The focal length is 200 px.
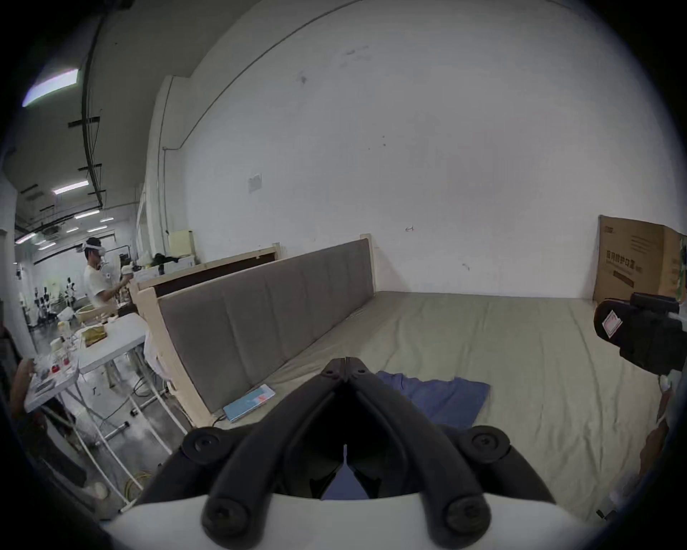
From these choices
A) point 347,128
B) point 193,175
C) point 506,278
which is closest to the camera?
point 506,278

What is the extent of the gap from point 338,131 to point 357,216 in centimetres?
63.3

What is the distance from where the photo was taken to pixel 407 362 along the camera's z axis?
594mm

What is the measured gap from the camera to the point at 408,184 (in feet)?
3.523

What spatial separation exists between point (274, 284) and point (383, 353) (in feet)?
1.423

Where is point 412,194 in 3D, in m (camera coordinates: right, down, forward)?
(0.394, -0.472, 1.076)

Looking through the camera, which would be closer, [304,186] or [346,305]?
[346,305]

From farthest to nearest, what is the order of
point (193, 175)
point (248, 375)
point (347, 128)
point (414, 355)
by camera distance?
1. point (193, 175)
2. point (347, 128)
3. point (414, 355)
4. point (248, 375)

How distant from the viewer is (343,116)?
44.44 inches

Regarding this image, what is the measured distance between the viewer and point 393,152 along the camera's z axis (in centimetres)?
105.5

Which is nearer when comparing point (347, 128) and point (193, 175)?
point (347, 128)

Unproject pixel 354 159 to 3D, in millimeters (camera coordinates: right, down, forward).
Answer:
(67, -760, 1191)

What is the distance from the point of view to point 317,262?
82.4 centimetres

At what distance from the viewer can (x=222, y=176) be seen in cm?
200.4

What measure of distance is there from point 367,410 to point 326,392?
19 millimetres

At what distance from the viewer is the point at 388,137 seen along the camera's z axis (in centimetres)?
103.7

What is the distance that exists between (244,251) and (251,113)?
5.029 feet

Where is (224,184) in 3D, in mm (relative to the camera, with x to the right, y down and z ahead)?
(-1435, -1100, 2014)

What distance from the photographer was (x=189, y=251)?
2809 mm

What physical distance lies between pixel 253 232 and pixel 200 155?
1.956m

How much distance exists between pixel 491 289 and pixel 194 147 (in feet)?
13.874

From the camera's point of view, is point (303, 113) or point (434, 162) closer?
point (434, 162)

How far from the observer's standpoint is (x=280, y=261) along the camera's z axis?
66.3 centimetres
